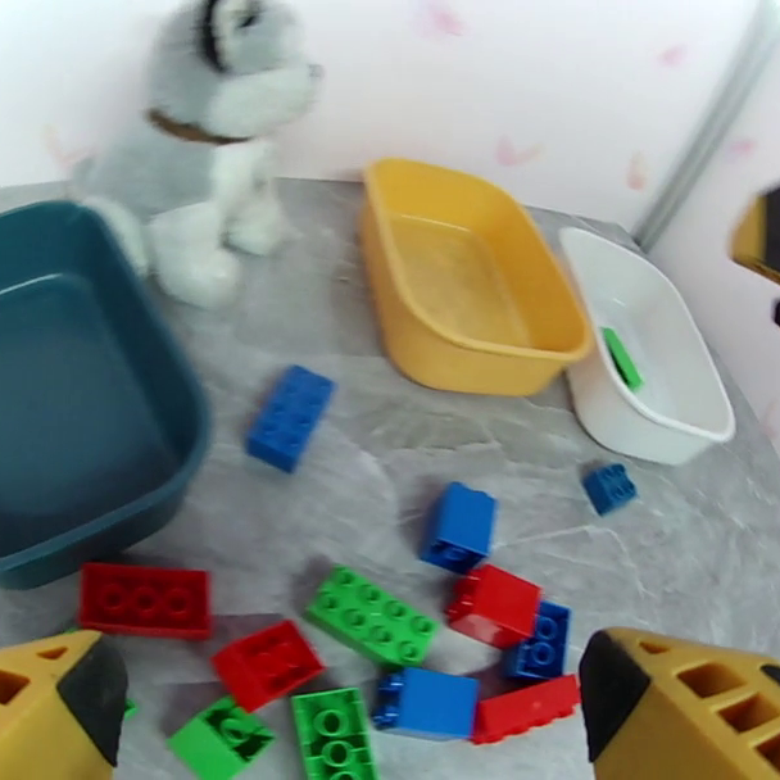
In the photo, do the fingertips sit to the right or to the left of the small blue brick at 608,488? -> left
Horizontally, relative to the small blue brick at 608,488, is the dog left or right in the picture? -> left
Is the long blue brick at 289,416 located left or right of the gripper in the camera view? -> left
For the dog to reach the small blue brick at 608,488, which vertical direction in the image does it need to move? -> down
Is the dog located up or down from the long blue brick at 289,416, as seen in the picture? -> up
